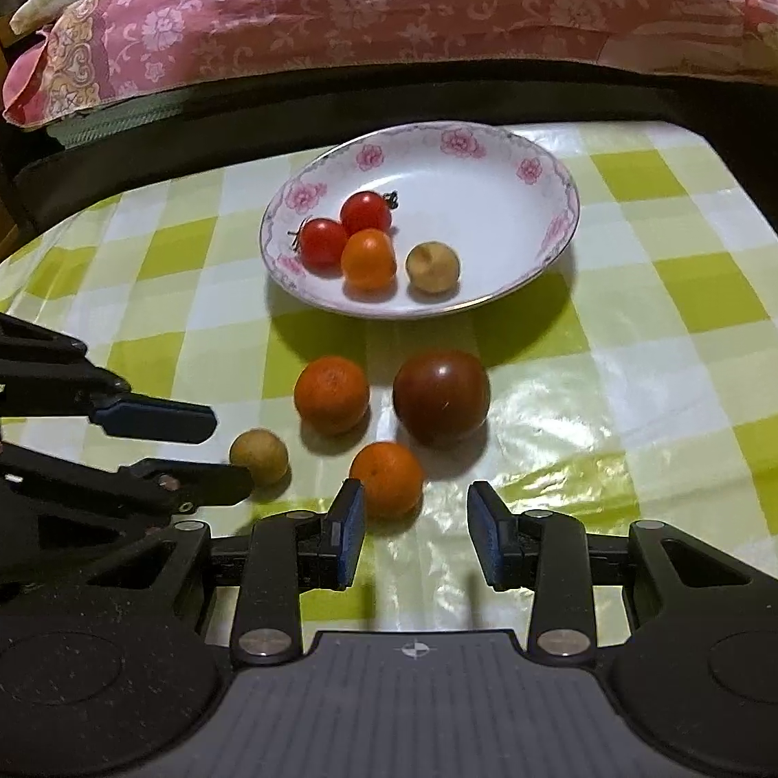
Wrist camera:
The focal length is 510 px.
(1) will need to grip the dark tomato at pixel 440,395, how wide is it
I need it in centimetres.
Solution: About 4.0 cm
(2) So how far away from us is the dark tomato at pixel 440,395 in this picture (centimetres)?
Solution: About 19.9 cm
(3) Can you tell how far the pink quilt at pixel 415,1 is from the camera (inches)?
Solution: About 11.8 in
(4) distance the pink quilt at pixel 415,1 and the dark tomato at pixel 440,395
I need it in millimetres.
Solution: About 296 mm
